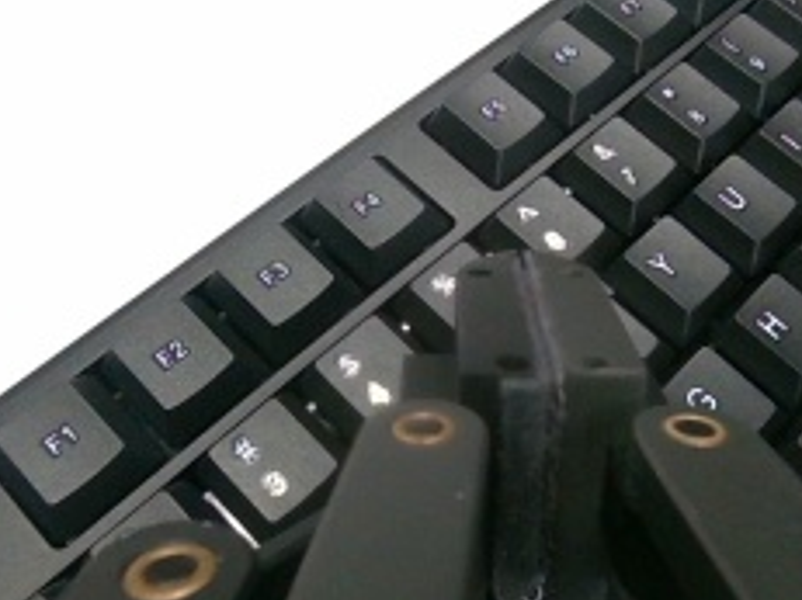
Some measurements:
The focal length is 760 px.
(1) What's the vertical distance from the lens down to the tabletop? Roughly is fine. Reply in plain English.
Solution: The camera is at 5 in.
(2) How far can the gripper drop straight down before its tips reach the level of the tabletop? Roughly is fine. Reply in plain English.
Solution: The drop is 1 in.
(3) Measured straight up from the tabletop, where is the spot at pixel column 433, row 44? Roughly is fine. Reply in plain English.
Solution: It's 0 in up.
